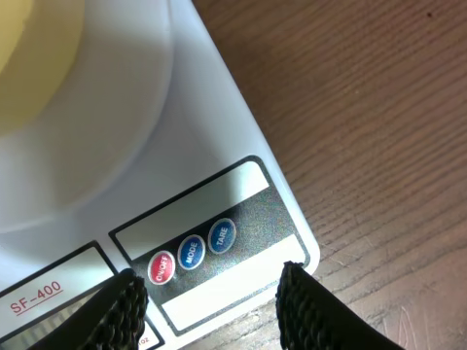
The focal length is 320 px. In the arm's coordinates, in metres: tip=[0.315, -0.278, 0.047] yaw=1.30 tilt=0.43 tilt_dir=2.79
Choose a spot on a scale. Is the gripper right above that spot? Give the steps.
Scale: pixel (195, 220)
Going straight down, the gripper lands at: (205, 253)
Offset right in the image ≈ -0.004 m
Offset up in the image ≈ 0.014 m
Image right, in the arm's axes = (cos(yaw), sin(yaw)) = (cos(1.30), sin(1.30)) = (0.267, 0.964)
Image up, in the arm's axes = (-sin(yaw), cos(yaw)) = (-0.964, 0.267)
Move = offset right · image right + offset up · image up = -0.004 · (0.267, 0.964) + 0.014 · (-0.964, 0.267) = (-0.015, 0.000) m
Goal = tip + move = (0.315, -0.278) + (-0.015, 0.000) = (0.300, -0.278) m
Distance to move = √((-0.015)² + 0.000²) = 0.015 m
Lined up (within 0.02 m)? 0.015 < 0.02, so yes
